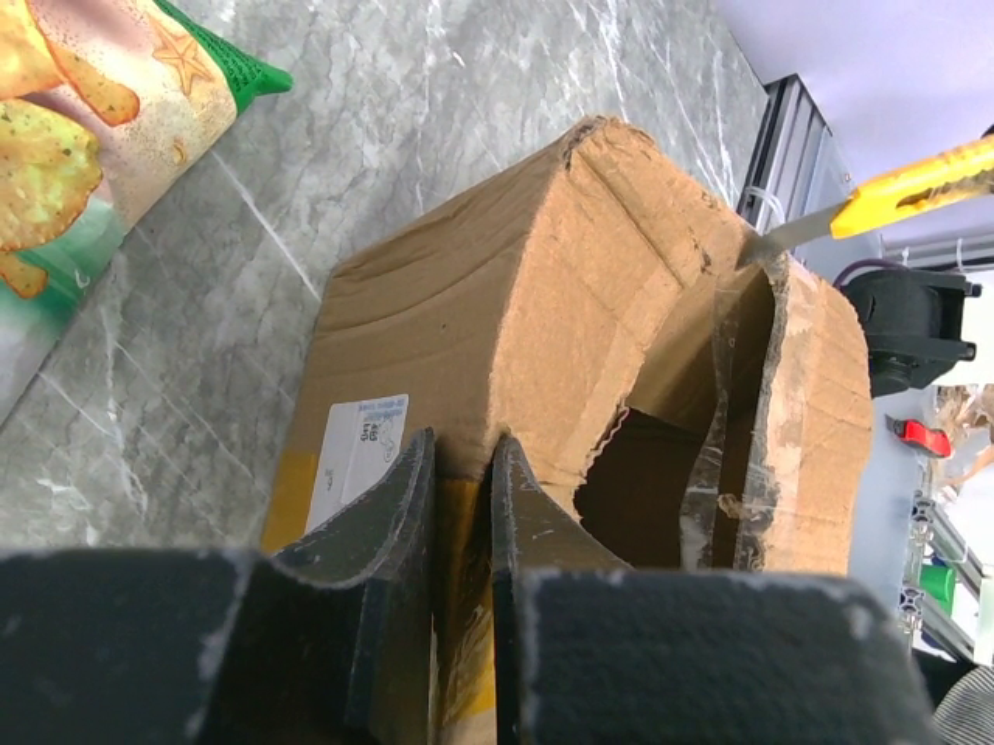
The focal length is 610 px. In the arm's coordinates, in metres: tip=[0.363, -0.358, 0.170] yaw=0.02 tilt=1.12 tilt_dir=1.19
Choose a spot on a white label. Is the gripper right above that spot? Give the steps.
White label: pixel (364, 430)
Where the gripper would land: (357, 444)
Gap right in the image ≈ -0.001 m
Gap up in the image ≈ 0.005 m
Image right, in the arm's axes = (cos(yaw), sin(yaw)) = (cos(0.02), sin(0.02)) = (1.000, 0.020)
Image up, in the arm's axes = (-sin(yaw), cos(yaw)) = (-0.020, 1.000)
Move = gap right × image right + gap up × image up = -0.001 × (1.000, 0.020) + 0.005 × (-0.020, 1.000) = (-0.001, 0.005) m
New position = tip + move = (0.363, -0.358) + (-0.001, 0.005) = (0.362, -0.353) m
Distance to move = √((-0.001)² + 0.005²) = 0.005 m
Lined up (within 0.02 m)? 0.005 < 0.02, so yes
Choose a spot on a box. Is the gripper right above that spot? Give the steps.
Box: pixel (556, 309)
Where the gripper would land: (357, 444)
Gap right in the image ≈ 0.012 m
Gap up in the image ≈ 0.034 m
Image right, in the arm's axes = (cos(yaw), sin(yaw)) = (cos(0.02), sin(0.02)) = (1.000, 0.020)
Image up, in the arm's axes = (-sin(yaw), cos(yaw)) = (-0.020, 1.000)
Move = gap right × image right + gap up × image up = 0.012 × (1.000, 0.020) + 0.034 × (-0.020, 1.000) = (0.011, 0.034) m
New position = tip + move = (0.363, -0.358) + (0.011, 0.034) = (0.374, -0.324) m
Distance to move = √(0.011² + 0.034²) = 0.036 m
Lined up (within 0.02 m)? 0.036 ≥ 0.02, so no
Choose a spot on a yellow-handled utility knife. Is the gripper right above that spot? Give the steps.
Yellow-handled utility knife: pixel (943, 179)
Where the gripper would land: (357, 444)
Gap right in the image ≈ 0.117 m
Gap up in the image ≈ 0.079 m
Image right, in the arm's axes = (cos(yaw), sin(yaw)) = (cos(0.02), sin(0.02)) = (1.000, 0.020)
Image up, in the arm's axes = (-sin(yaw), cos(yaw)) = (-0.020, 1.000)
Move = gap right × image right + gap up × image up = 0.117 × (1.000, 0.020) + 0.079 × (-0.020, 1.000) = (0.115, 0.081) m
New position = tip + move = (0.363, -0.358) + (0.115, 0.081) = (0.478, -0.277) m
Distance to move = √(0.115² + 0.081²) = 0.141 m
Lined up (within 0.02 m)? 0.141 ≥ 0.02, so no
